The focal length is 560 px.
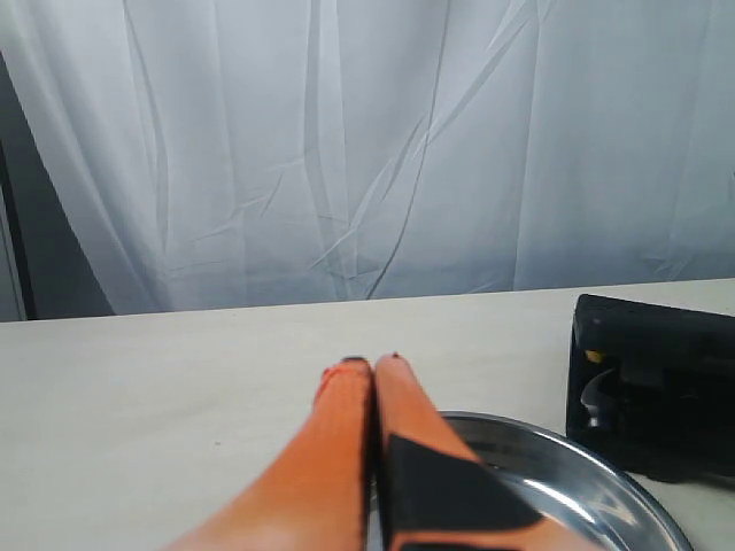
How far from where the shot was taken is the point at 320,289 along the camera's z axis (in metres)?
0.729

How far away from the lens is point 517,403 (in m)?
0.461

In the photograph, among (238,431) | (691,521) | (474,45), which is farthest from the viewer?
(474,45)

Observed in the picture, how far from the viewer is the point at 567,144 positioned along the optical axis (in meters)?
0.687

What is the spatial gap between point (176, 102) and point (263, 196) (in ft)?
0.459

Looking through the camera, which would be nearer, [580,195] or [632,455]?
[632,455]

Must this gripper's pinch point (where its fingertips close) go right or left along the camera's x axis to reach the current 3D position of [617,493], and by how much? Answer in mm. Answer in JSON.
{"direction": "right", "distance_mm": 143}

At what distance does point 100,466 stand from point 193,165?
1.169ft

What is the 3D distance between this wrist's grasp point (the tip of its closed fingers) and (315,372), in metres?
0.396

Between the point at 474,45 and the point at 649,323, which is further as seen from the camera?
the point at 474,45

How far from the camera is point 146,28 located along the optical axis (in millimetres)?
594

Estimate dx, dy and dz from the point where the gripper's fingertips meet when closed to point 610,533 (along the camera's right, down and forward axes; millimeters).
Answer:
(137, 129, 204)

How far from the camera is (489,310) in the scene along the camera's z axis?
0.620m

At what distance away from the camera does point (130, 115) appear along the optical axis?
2.050 ft

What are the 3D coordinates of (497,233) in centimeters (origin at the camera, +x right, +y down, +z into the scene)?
(16.9, -2.1, 72.1)

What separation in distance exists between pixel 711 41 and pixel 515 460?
55.8cm

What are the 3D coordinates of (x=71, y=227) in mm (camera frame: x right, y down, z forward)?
(-357, -27, 693)

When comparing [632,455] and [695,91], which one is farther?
[695,91]

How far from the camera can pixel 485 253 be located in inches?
28.68

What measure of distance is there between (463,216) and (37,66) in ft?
1.649

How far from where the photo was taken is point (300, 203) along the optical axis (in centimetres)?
68.1

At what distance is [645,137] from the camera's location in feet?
2.273

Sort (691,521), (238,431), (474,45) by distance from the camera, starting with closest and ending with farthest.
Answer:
1. (691,521)
2. (238,431)
3. (474,45)

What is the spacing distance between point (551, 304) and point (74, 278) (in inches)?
23.33

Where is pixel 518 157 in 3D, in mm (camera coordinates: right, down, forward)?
(185, -112, 685)

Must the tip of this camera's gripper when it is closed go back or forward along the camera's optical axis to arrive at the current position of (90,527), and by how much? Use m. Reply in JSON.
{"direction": "forward", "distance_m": 0.226}

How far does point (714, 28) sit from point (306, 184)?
0.499 m
